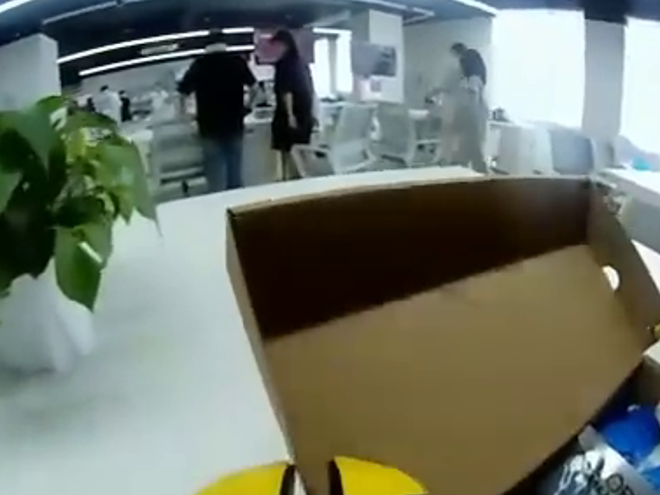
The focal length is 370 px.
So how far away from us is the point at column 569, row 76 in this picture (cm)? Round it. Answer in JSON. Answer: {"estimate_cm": 380}
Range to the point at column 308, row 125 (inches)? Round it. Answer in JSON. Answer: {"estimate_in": 107}
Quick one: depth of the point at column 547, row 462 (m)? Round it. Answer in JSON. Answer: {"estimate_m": 0.16}
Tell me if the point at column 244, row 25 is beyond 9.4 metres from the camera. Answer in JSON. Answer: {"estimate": false}
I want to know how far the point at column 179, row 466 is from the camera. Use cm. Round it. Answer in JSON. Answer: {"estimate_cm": 24}
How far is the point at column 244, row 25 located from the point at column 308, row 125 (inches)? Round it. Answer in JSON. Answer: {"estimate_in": 167}
